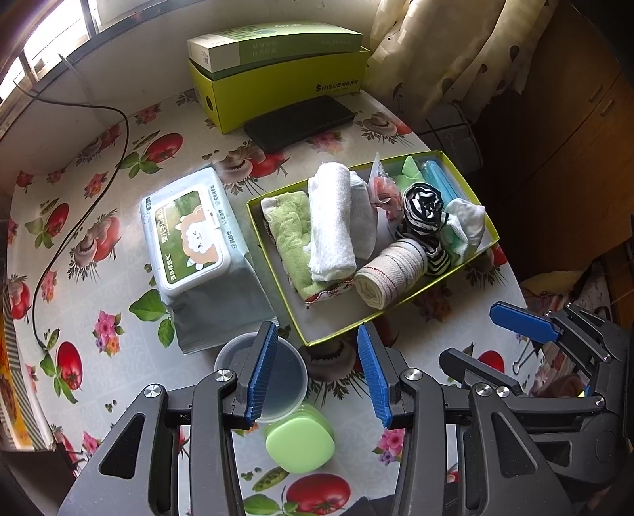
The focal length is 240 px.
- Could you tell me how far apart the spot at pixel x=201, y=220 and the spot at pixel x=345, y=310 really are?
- 16.1 cm
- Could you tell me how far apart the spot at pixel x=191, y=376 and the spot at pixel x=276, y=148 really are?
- 29.6 cm
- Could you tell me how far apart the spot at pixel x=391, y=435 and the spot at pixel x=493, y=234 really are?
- 28.2 cm
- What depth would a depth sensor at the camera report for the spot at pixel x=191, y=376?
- 20.7 cm
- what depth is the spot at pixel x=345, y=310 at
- 24.1 cm
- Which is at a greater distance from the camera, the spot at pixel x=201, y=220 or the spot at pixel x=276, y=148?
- the spot at pixel x=276, y=148
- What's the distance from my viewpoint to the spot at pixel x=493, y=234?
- 26.5 cm
